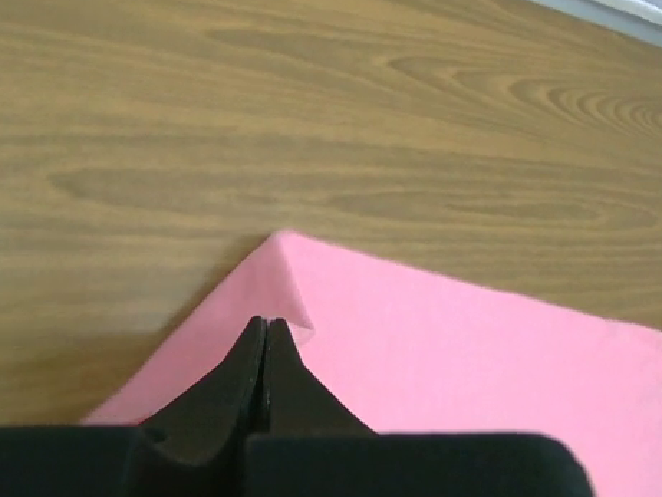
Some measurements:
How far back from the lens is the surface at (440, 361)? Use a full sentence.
In this image, the depth of the surface at (440, 361) is roughly 27.2 cm.
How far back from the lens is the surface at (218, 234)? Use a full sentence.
In this image, the depth of the surface at (218, 234) is roughly 22.2 cm.
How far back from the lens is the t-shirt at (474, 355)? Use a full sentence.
In this image, the depth of the t-shirt at (474, 355) is roughly 28.5 cm.
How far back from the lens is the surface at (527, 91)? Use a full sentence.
In this image, the depth of the surface at (527, 91) is roughly 35.1 cm.
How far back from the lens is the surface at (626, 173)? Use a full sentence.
In this image, the depth of the surface at (626, 173) is roughly 39.4 cm.
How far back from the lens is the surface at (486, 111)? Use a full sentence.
In this image, the depth of the surface at (486, 111) is roughly 32.5 cm.
